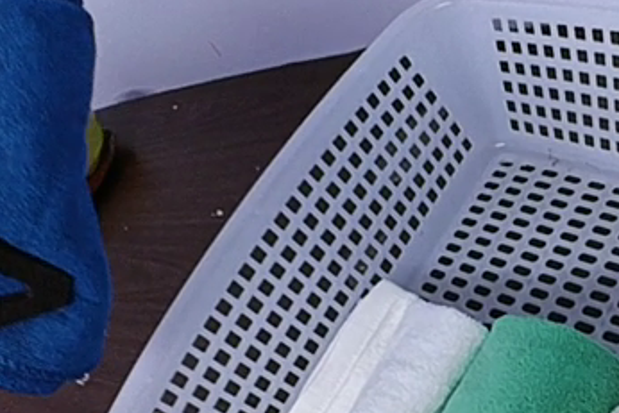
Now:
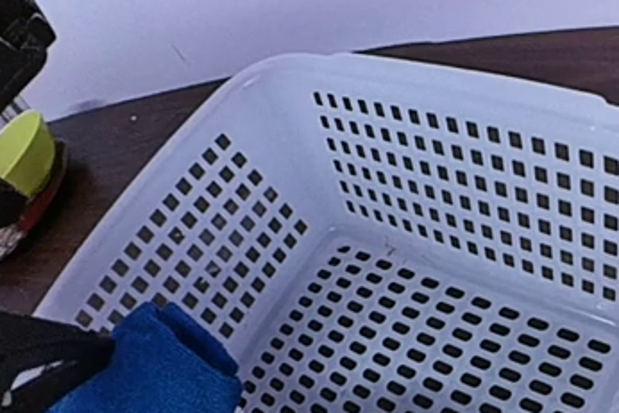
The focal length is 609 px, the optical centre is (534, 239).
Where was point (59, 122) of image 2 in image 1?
[105, 110]
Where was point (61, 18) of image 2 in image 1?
[105, 18]
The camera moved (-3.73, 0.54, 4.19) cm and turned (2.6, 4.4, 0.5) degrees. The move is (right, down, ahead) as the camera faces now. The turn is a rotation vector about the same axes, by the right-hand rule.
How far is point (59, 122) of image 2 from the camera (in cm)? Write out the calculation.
Match in image 1: (105, 110)
Lens distortion: too large to triangulate
Depth by eye ≈ 54.1 cm
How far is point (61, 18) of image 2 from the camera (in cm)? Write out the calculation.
Match in image 1: (105, 18)
Lens distortion: too large to triangulate
Depth by eye ≈ 44.2 cm
